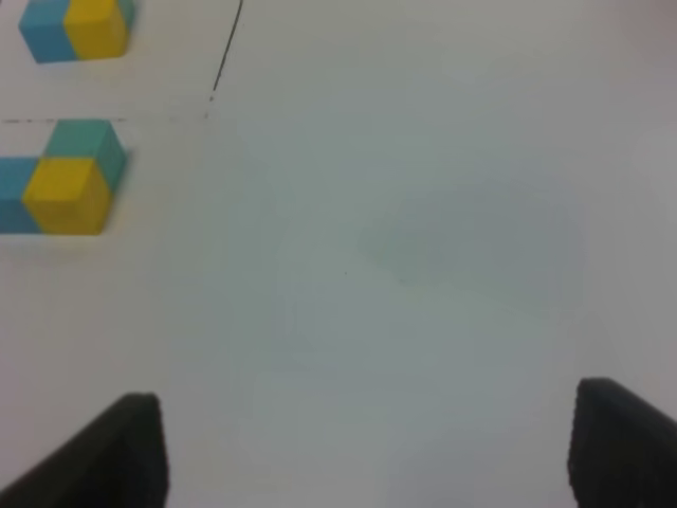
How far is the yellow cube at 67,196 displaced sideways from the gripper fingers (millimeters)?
left 182 millimeters
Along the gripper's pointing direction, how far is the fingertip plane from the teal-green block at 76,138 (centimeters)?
35.8 centimeters
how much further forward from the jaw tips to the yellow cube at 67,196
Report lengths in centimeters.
31.0 centimeters
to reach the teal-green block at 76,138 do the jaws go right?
no
